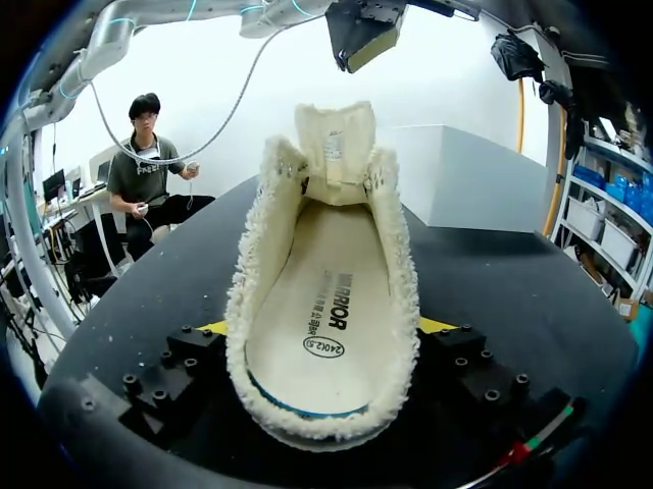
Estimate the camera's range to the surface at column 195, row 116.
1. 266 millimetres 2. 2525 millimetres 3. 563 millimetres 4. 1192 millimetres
4.
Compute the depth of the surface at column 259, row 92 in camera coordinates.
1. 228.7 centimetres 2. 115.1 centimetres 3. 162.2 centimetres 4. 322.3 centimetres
2.
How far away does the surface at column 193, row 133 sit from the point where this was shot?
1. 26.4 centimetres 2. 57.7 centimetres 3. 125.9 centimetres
3.
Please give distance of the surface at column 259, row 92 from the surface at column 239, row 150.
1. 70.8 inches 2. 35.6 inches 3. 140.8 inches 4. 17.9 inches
4.
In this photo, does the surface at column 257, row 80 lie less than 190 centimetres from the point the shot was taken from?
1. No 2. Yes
2.
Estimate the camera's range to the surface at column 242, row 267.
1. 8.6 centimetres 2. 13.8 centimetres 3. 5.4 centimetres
1.
